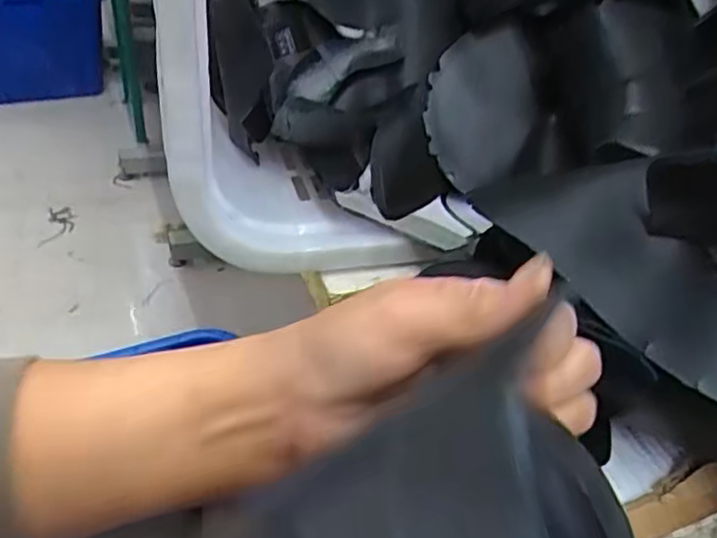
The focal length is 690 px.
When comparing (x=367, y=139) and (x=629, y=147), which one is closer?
(x=629, y=147)

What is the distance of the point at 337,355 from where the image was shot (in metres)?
0.27

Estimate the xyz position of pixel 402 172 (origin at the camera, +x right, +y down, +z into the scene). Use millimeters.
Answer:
(40, -88, 630)

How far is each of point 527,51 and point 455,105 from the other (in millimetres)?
86

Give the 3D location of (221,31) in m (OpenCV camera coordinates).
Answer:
(-0.141, -0.244, 0.710)

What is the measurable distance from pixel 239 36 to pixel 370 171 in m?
0.20

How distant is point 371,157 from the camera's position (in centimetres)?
61.6

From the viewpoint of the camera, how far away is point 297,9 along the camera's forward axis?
644mm

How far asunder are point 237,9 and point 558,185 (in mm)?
378

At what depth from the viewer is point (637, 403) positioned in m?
0.46

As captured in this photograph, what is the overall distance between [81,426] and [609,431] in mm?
339

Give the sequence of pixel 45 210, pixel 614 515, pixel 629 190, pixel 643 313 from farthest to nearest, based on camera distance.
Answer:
pixel 45 210 → pixel 629 190 → pixel 643 313 → pixel 614 515

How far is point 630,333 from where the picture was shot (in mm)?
384

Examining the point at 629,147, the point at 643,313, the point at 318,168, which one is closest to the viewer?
the point at 643,313

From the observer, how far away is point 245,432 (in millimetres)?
282

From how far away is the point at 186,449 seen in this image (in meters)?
0.28

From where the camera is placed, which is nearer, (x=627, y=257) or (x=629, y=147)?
(x=627, y=257)

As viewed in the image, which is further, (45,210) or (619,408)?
(45,210)

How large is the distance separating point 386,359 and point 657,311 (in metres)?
0.21

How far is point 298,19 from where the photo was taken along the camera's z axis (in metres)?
0.65

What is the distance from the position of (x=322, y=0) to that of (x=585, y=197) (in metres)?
0.35

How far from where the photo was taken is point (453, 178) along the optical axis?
0.65m

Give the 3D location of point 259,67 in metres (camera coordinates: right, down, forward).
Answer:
(-0.092, -0.185, 0.636)
